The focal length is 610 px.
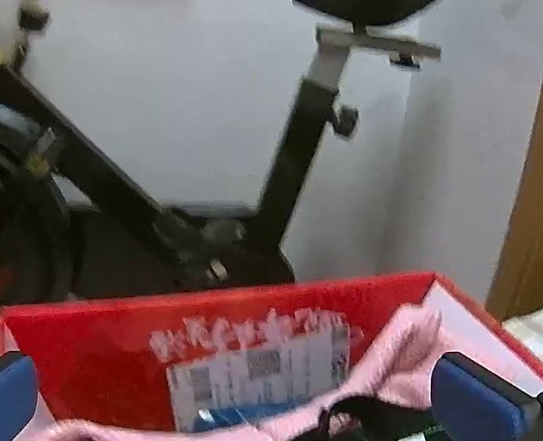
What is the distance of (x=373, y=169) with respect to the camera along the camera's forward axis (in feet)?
4.340

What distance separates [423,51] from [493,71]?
0.120 metres

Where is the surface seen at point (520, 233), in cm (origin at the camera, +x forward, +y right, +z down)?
(76.1, 32.9, 1.8)

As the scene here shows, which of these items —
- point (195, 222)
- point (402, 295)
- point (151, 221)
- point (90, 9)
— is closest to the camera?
point (402, 295)

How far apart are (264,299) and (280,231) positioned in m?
0.663

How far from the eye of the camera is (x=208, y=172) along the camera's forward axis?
128.6 centimetres

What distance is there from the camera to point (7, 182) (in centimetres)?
94.2

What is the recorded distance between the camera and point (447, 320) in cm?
41.4

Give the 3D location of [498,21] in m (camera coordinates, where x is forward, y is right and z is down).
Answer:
(0.910, 0.372, -0.320)

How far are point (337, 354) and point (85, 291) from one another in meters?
0.787

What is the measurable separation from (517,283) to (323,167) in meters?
0.621

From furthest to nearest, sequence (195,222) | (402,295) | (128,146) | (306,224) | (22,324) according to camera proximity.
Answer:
(306,224)
(128,146)
(195,222)
(402,295)
(22,324)

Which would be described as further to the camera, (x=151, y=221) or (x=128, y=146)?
(x=128, y=146)

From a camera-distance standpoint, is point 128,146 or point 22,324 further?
point 128,146

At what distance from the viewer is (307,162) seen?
0.997 metres

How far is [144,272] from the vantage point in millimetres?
1078

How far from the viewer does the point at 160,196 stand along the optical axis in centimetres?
129.4

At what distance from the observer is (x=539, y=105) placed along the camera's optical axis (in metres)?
0.718

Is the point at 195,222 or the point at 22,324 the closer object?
the point at 22,324

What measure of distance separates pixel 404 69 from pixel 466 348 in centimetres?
95.3

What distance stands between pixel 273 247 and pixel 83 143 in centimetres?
36.9

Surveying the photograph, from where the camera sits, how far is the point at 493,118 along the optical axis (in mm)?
937

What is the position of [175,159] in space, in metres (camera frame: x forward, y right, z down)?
(1.268, -0.200, -0.127)
